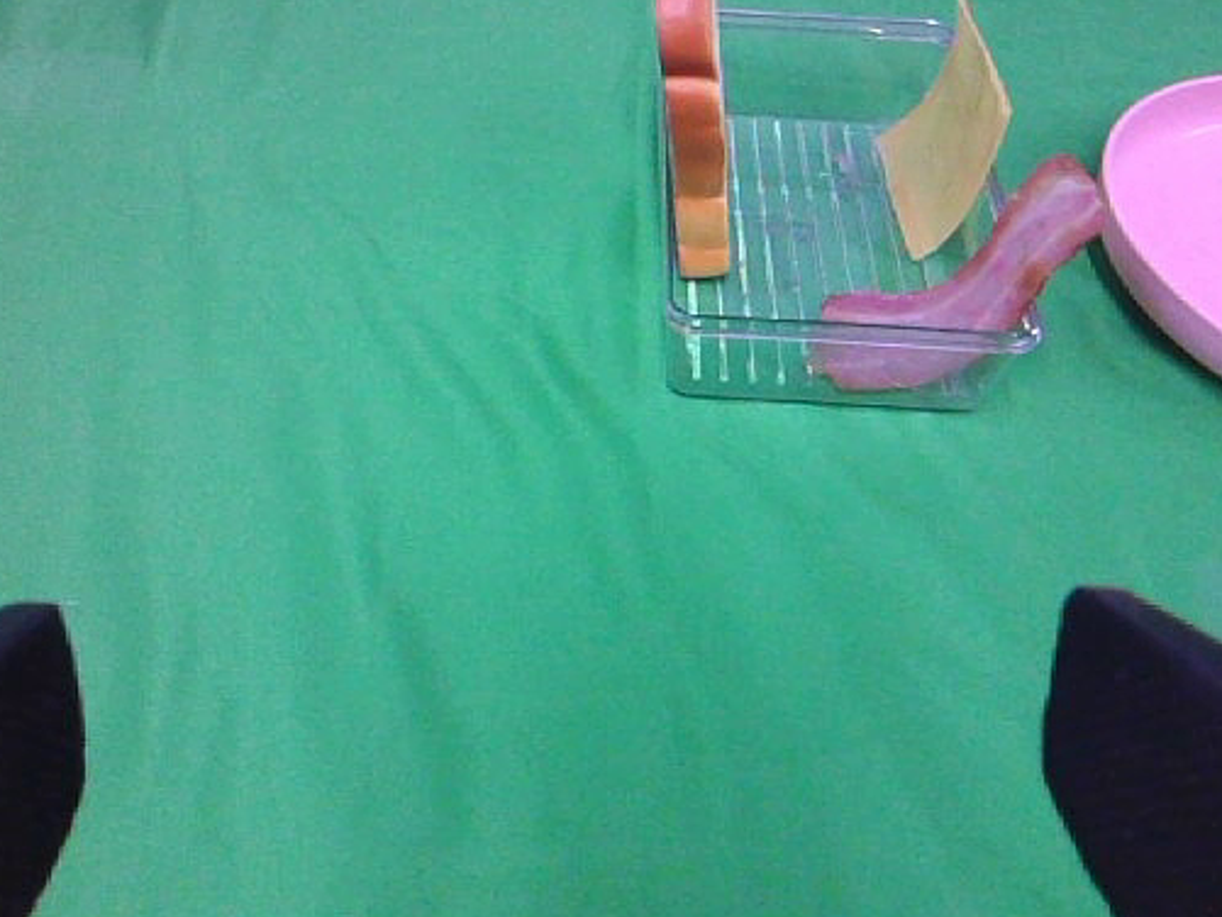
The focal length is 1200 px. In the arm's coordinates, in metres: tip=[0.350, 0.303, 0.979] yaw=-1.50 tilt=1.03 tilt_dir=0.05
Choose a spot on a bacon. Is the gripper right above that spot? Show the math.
Bacon: pixel (1052, 215)
Going straight down, the gripper lands: below the picture
Gap right in the picture ~ 0.185 m
Gap up in the picture ~ 0.258 m
Picture right, in the arm's axes = (cos(yaw), sin(yaw)) = (cos(-1.50), sin(-1.50)) = (0.071, -0.997)
Picture up, in the arm's axes = (-sin(yaw), cos(yaw)) = (0.997, 0.071)
Move = gap right * picture right + gap up * picture up = 0.185 * (0.071, -0.997) + 0.258 * (0.997, 0.071) = (0.270, -0.166) m
New position = tip + move = (0.350, 0.303) + (0.270, -0.166) = (0.620, 0.137) m
Length of the move = sqrt(0.270**2 + (-0.166)**2) = 0.317 m
Lined up (within 0.02 m)? 0.317 >= 0.02, so no
